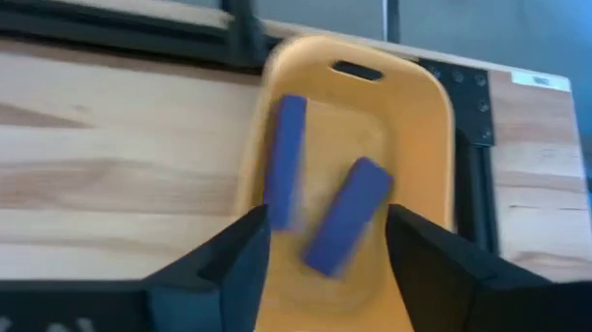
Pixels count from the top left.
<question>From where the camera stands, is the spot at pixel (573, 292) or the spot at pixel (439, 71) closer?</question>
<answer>The spot at pixel (573, 292) is the nearer one.</answer>
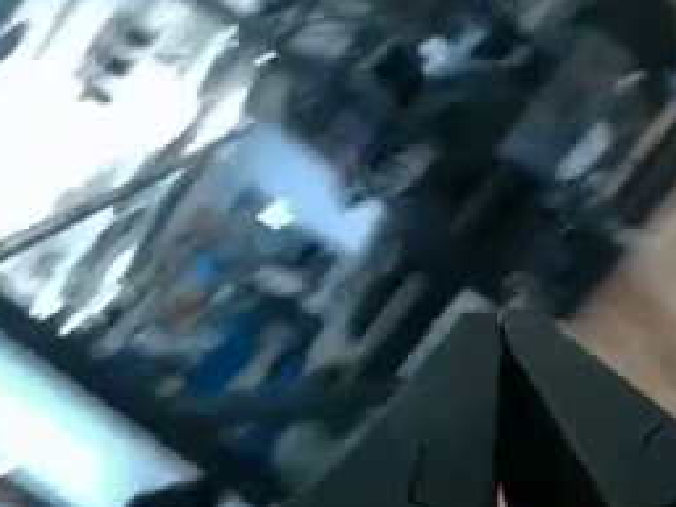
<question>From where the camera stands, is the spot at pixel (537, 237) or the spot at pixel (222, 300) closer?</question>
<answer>The spot at pixel (537, 237) is the nearer one.</answer>
